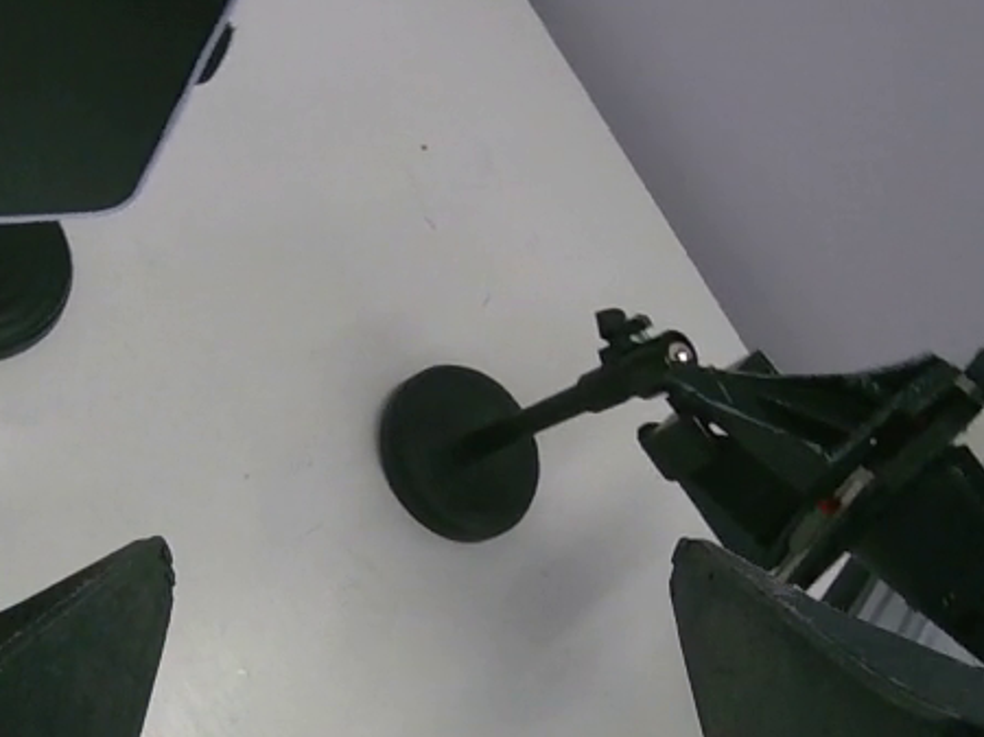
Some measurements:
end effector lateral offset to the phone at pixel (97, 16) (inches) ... left by 4
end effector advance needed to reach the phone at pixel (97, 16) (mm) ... 162
